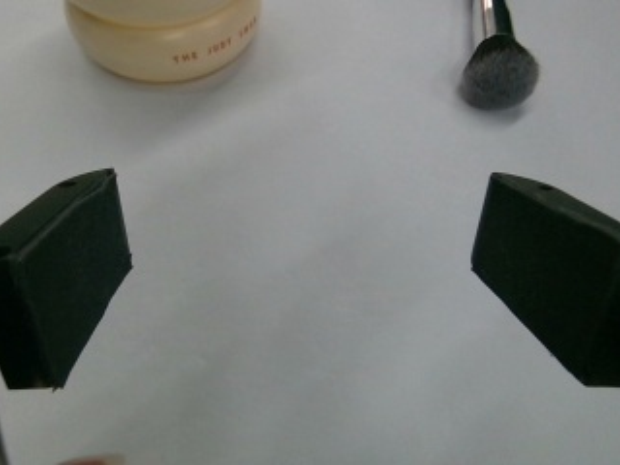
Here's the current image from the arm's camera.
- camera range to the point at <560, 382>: 16.3 cm
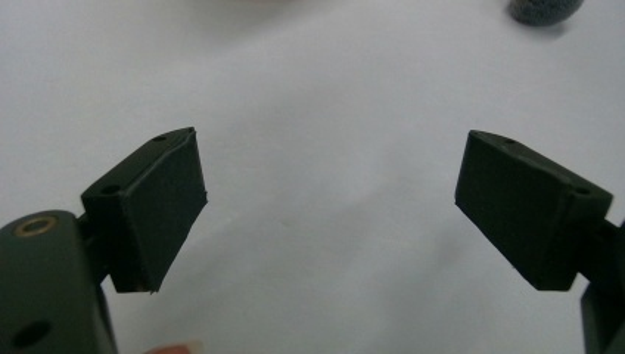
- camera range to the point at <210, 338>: 10.4 cm
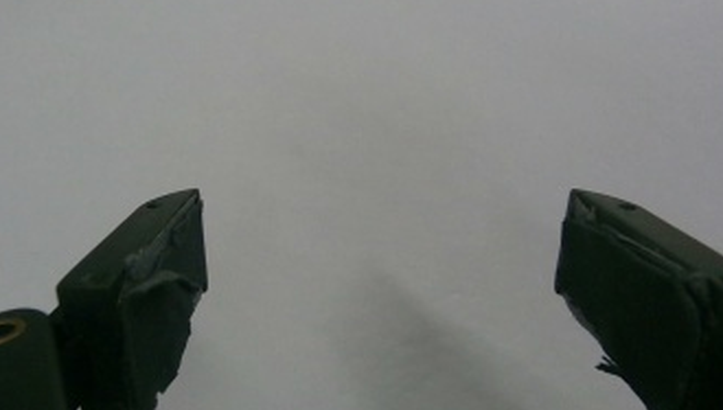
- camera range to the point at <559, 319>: 14.2 cm
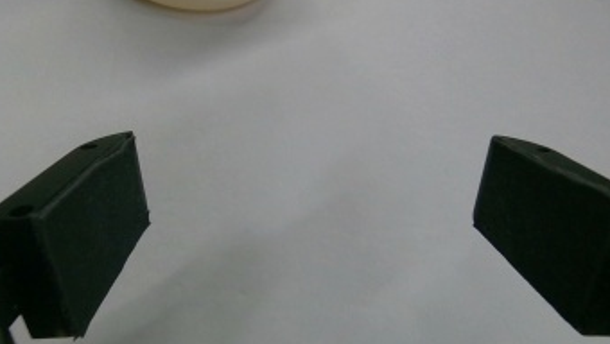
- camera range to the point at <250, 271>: 13.4 cm
